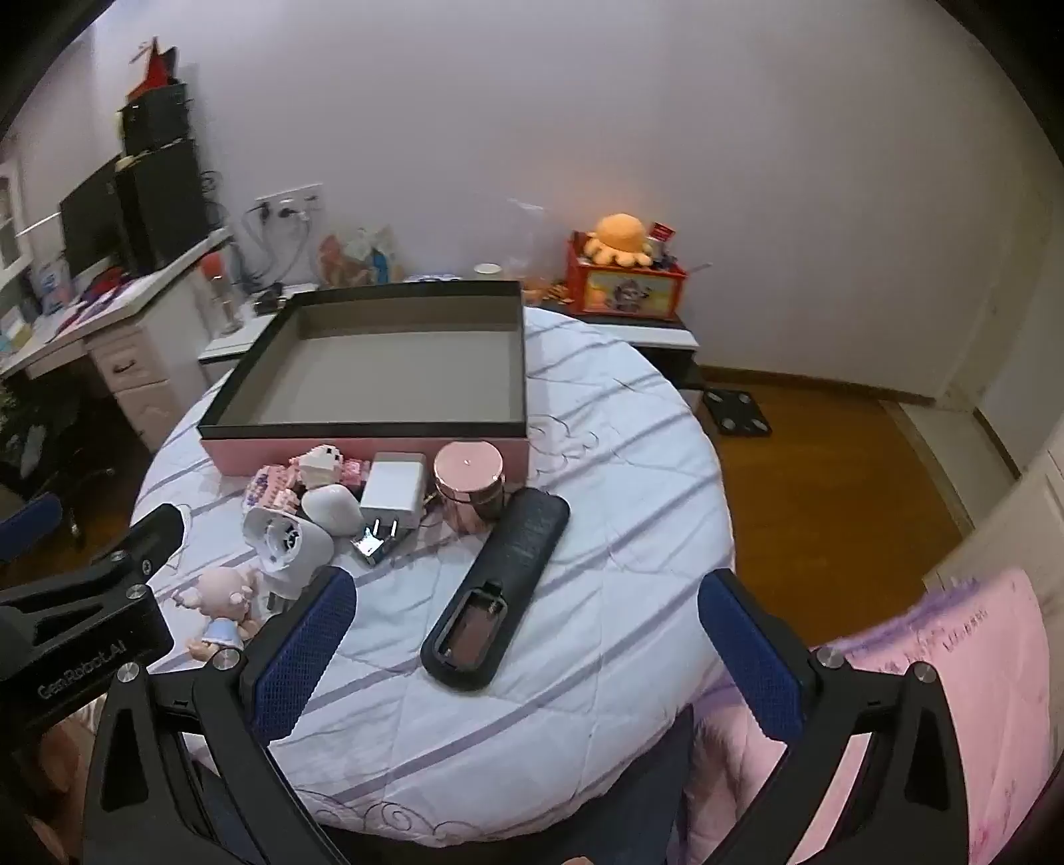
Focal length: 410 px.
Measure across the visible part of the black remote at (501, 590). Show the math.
Real size ≈ 4.0 cm
Edge pixels: (468, 572), (527, 604)
Size in pixels = √((527 − 468)² + (604 − 572)²) = 67 px
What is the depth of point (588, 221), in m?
1.046
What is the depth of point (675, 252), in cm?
111.4
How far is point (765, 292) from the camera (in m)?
1.212
